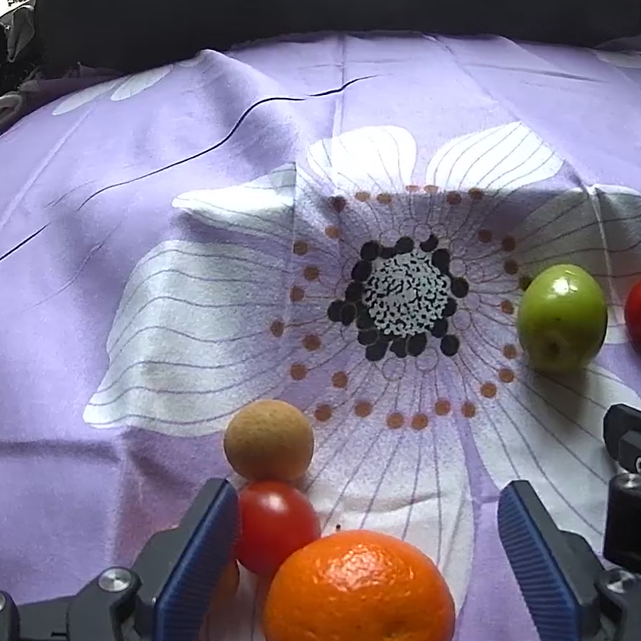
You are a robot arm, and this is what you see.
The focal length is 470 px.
Prompt: Relative to the orange located at (358, 611), does the small tan fruit located at (269, 436) belong to the background or the foreground of the shot?
Response: The background

Prompt: Would the camera flash's light be stronger by the time it reached the orange located at (358, 611) than at the small tan fruit located at (269, 436)?
Response: Yes

